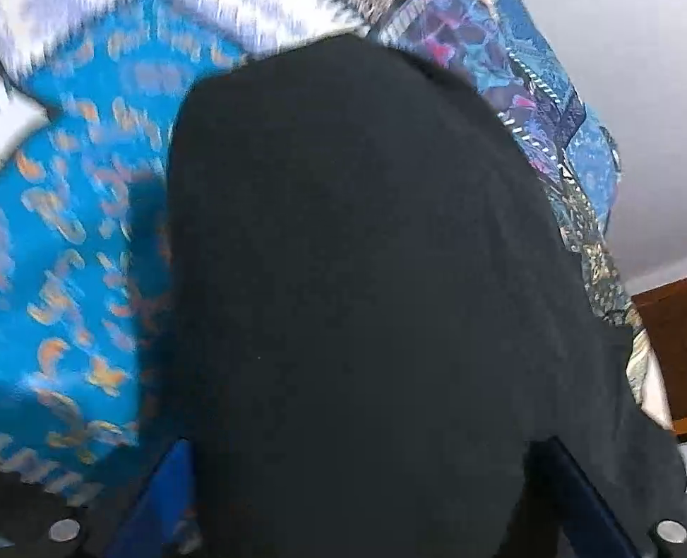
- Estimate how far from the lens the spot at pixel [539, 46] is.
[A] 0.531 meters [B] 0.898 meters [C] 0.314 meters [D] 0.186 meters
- [A]
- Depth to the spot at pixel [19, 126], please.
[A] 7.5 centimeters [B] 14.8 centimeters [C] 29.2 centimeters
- [B]
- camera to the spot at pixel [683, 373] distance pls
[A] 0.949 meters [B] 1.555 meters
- [B]
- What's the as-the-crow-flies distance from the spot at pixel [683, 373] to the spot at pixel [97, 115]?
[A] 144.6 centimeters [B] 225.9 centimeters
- [B]
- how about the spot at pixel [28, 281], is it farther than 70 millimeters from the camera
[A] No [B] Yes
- [B]
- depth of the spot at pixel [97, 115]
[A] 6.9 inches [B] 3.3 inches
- [A]
